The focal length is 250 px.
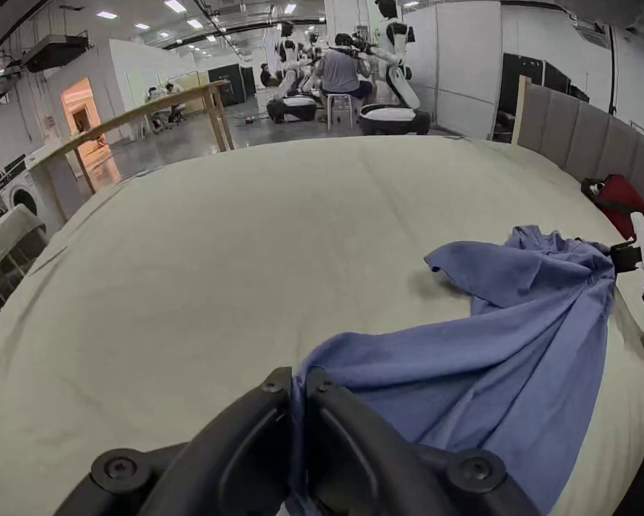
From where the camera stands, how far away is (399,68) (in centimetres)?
183.3

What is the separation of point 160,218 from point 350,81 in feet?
9.12

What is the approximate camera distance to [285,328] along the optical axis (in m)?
0.25

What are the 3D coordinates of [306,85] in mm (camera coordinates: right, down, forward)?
(-172, -2533, 3033)

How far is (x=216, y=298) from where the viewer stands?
287 millimetres

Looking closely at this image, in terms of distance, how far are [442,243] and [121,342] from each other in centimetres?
47.7

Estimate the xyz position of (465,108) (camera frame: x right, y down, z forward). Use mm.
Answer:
(1736, -1751, 2264)

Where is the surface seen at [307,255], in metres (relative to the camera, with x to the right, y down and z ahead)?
(-0.020, -0.003, 0.344)

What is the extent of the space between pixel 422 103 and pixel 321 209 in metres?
3.58

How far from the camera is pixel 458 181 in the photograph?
0.54m

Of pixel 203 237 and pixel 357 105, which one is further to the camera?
pixel 357 105

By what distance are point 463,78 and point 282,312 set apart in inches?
129.69

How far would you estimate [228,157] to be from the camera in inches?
29.38

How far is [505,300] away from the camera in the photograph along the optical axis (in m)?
0.25

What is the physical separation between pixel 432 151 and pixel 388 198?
0.43 meters

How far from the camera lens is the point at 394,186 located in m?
0.51

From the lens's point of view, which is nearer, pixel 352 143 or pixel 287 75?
pixel 352 143

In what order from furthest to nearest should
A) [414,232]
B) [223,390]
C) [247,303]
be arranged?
1. [414,232]
2. [247,303]
3. [223,390]

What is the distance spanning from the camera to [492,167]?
64.0cm

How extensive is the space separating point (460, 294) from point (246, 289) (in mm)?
272

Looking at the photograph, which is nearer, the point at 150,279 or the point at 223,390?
the point at 223,390

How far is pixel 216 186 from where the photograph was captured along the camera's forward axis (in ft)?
1.83

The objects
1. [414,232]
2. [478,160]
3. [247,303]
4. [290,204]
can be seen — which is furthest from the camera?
[478,160]
